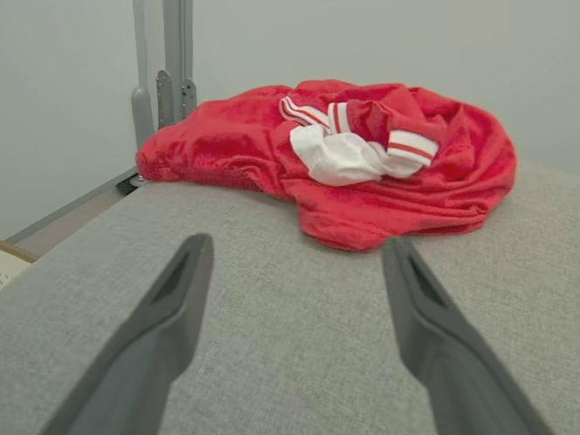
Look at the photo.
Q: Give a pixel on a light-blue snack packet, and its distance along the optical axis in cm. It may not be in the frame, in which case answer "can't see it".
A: can't see it
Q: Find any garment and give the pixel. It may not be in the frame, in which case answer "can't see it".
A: x=463, y=163
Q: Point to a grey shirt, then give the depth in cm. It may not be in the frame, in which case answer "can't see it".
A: can't see it
